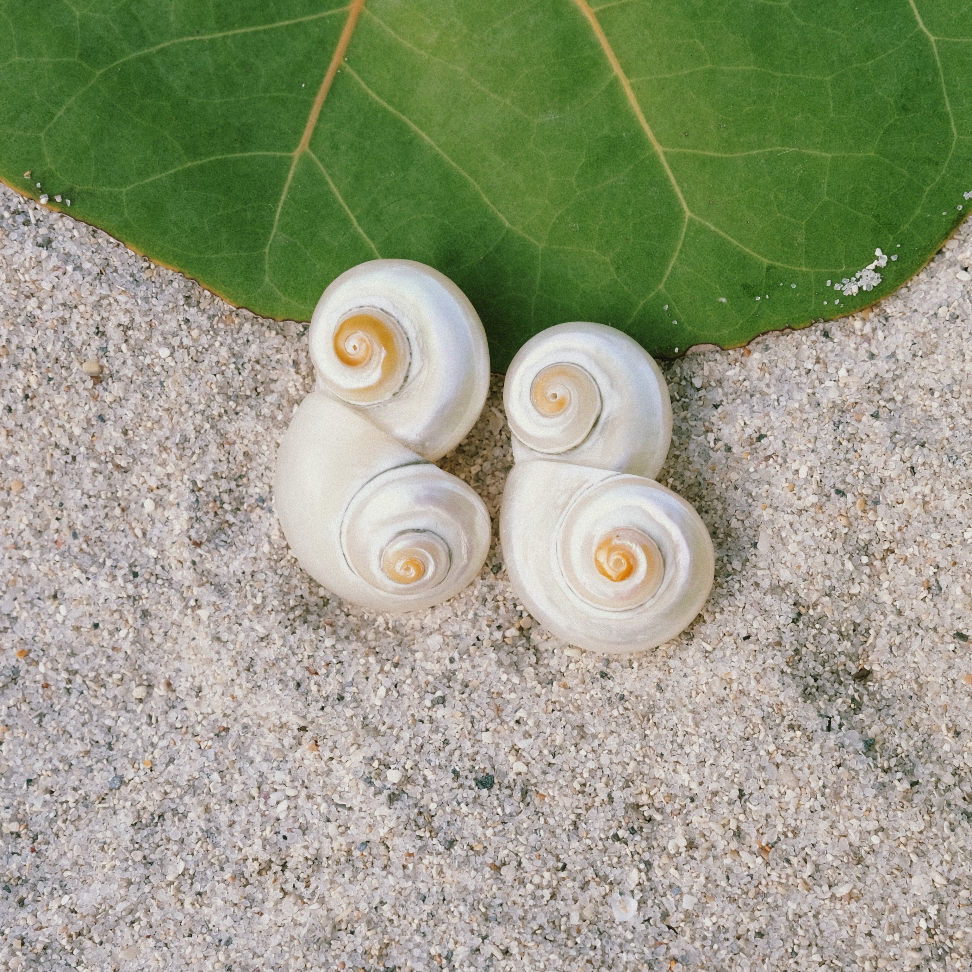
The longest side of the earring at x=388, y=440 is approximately 0.035 metres.
